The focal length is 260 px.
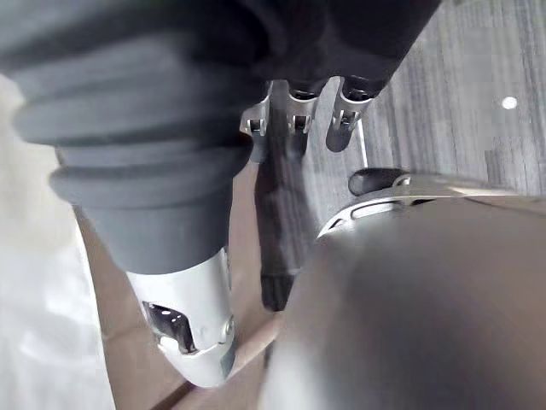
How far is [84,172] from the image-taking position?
5.4 centimetres

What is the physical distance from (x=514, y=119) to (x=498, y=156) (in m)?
0.08

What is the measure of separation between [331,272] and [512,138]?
0.61 meters

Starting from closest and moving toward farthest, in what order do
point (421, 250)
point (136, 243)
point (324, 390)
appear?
point (136, 243) → point (324, 390) → point (421, 250)

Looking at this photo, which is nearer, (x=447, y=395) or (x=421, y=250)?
(x=447, y=395)

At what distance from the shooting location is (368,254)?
0.15 metres

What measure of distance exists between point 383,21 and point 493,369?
114mm

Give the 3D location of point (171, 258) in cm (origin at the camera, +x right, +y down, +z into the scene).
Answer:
(-2.3, 1.1, 6.3)

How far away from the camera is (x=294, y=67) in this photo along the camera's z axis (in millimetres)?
81

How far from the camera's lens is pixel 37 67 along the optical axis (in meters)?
0.04

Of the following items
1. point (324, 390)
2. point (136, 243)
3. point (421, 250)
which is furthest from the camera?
point (421, 250)

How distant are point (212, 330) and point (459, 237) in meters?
0.13

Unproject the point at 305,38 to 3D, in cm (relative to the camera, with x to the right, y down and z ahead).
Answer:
(1.1, -4.9, 7.3)

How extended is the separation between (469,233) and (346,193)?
19.01 inches

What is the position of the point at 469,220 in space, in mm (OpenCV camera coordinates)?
(108, 3, 137)

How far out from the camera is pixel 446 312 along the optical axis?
0.337ft

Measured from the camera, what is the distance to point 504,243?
0.380 feet

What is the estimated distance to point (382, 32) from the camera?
0.08 meters

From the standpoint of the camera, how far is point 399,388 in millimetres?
86

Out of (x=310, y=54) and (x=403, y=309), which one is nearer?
(x=310, y=54)

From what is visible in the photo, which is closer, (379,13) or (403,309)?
(379,13)

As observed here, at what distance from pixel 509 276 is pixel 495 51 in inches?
25.66

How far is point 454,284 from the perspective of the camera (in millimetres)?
110
